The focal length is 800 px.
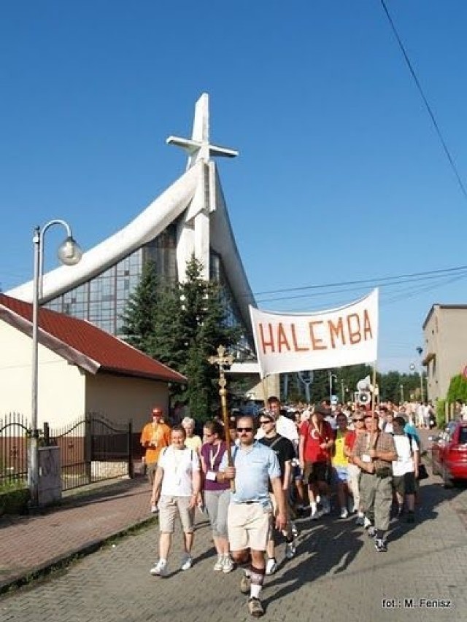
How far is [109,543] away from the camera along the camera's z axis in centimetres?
1002

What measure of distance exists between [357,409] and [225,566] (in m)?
8.76

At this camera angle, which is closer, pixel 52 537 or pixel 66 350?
pixel 52 537

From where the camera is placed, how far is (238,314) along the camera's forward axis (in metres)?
77.0

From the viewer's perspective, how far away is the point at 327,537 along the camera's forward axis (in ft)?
33.4

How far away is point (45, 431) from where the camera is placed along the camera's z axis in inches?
537

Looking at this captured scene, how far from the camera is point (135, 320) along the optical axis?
38.8 metres

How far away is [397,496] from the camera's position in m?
12.2

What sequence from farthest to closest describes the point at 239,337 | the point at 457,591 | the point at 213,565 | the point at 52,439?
the point at 239,337 > the point at 52,439 > the point at 213,565 > the point at 457,591

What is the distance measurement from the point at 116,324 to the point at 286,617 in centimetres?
5082

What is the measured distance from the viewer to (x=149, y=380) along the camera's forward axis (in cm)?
2511

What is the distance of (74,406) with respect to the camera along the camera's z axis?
20.0 metres

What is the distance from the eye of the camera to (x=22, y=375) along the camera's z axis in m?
20.4

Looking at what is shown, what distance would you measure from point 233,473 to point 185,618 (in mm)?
1275

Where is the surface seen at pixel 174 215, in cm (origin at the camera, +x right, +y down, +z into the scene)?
(-491, -789, 6575)

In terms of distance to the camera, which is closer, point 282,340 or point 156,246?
point 282,340

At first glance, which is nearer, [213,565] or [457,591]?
[457,591]

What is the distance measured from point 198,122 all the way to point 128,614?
221 ft

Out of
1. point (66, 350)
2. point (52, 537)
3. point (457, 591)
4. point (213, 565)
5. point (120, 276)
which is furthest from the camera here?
point (120, 276)

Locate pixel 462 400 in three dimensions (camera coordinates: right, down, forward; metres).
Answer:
(10.14, 3.98, 35.31)

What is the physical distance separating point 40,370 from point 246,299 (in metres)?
56.3

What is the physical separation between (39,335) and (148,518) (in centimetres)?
891

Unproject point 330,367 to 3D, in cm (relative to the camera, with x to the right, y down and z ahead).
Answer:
(144, 85, 1188)
